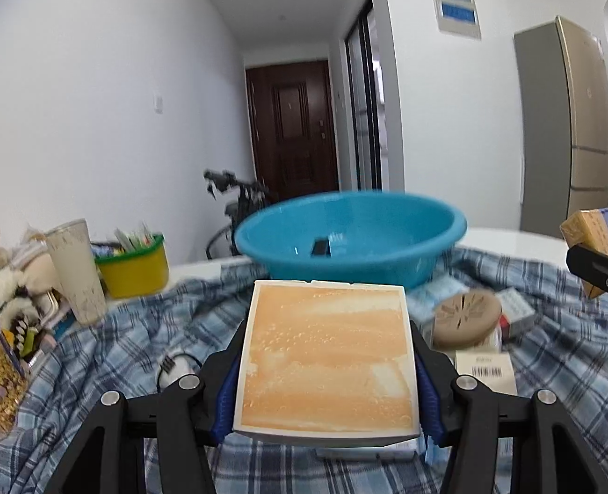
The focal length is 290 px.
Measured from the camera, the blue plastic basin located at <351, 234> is 55.9 cm away.
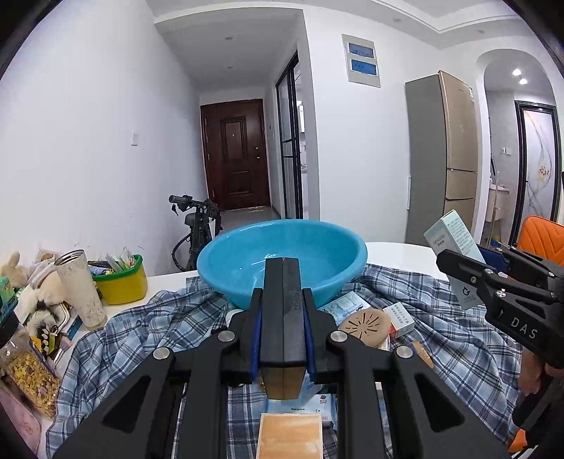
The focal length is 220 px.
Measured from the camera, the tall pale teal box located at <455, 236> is 12.8 cm away.
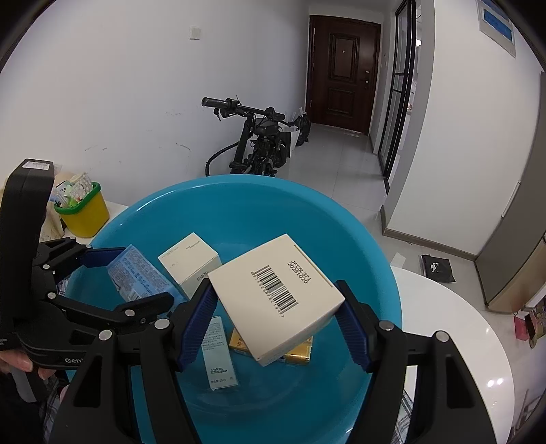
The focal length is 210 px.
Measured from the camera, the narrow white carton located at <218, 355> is 17.7 cm away.
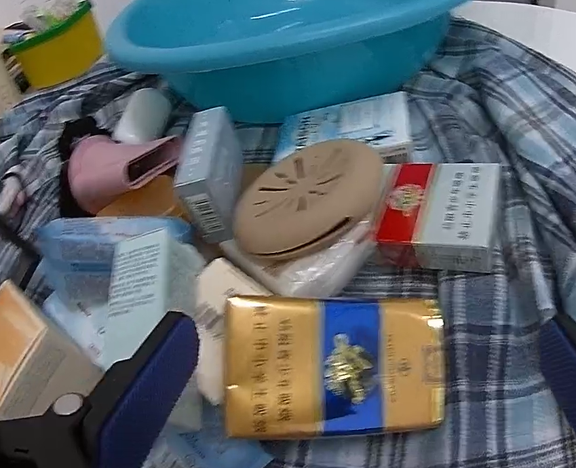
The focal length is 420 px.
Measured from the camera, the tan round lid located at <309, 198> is 18.7 cm away.
